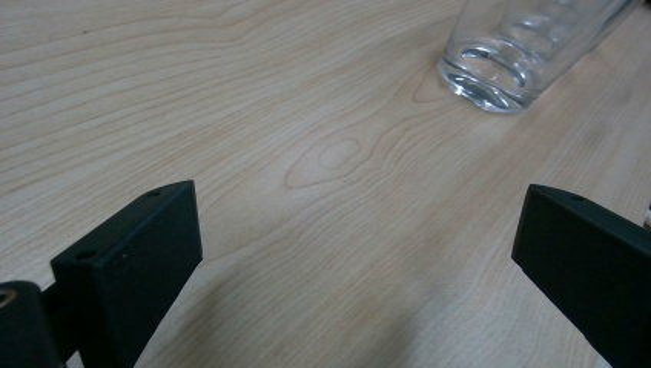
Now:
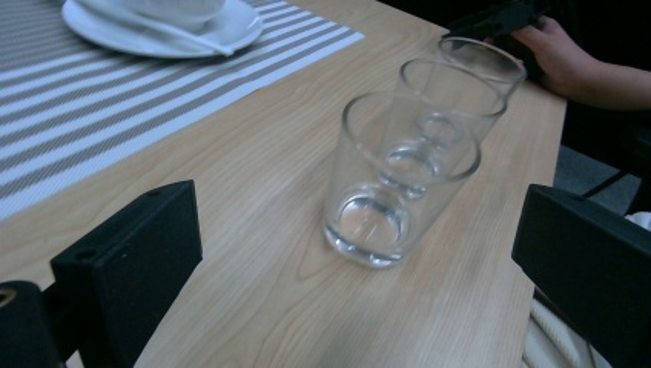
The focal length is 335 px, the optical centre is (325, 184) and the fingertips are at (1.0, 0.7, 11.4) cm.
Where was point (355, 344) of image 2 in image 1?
[471, 160]
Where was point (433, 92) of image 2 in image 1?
out of view
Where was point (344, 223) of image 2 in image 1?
[466, 62]
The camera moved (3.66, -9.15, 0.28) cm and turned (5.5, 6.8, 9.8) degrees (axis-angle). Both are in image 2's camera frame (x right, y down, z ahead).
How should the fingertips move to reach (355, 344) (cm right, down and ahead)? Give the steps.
Match in image 1: (471, 160)
Lens distortion: small
Corrected for the turn = (471, 160) rotated by (-5.5, -6.8, -9.8) degrees = (422, 172)
Disparity in y = 172 - 344 = -172 px
Pixels from centre = 172 - 184 = -12 px
Depth = (focal length · move down - pixels from centre · move ahead) / disparity = (335 · (-9.15) - (-12) · 0.28) / (-172) = (-3065.25 - (-3.36)) / (-172) = -3061.89 / (-172) = 17.8 cm
Right of the camera = (x - centre x) · depth / focal length = (355 - 325) · 17.8 / 335 = 1.6 cm
Down from the camera = (y - centre y) · depth / focal length = (344 - 184) · 17.8 / 335 = 8.5 cm
From the fingertips = (right, down, depth) - fingertips = (1.6, 8.5, 17.8) - (1.0, 0.7, 11.4) = (0.6, 7.8, 6.4) cm
Between the fingers? no
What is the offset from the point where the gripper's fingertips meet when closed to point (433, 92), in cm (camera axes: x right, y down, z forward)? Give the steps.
Match in image 1: out of view, so can't triangulate
Estimated depth ≈ 26.6 cm
Right of the camera = (x - centre x) · depth / focal length = (433 - 325) · 26.6 / 335 = 8.6 cm
Down from the camera = (y - centre y) · depth / focal length = (92 - 184) · 26.6 / 335 = -7.3 cm
From the fingertips = (right, down, depth) - fingertips = (8.6, -7.3, 26.6) - (1.0, 0.7, 11.4) = (7.6, -8.0, 15.2) cm
Between the fingers? no
